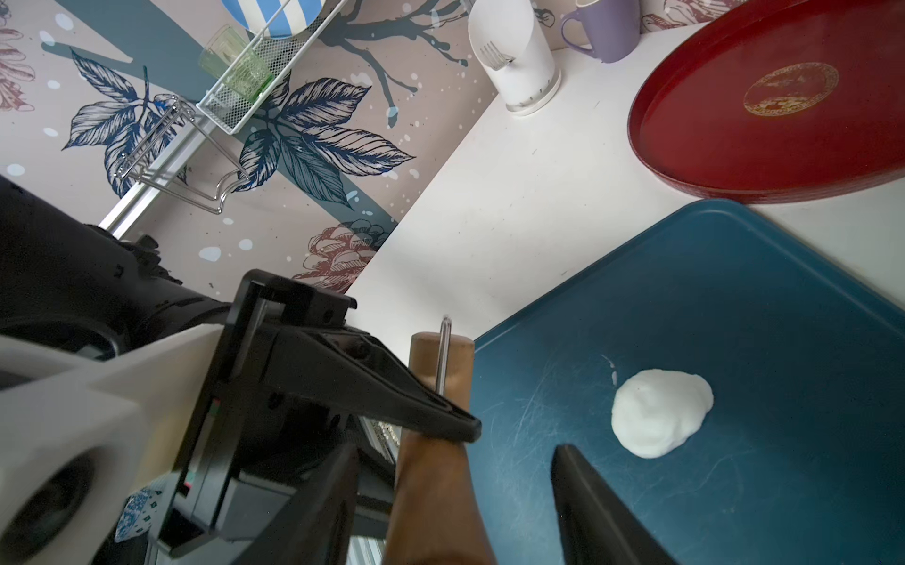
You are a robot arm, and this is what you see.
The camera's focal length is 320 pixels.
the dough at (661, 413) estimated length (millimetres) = 82
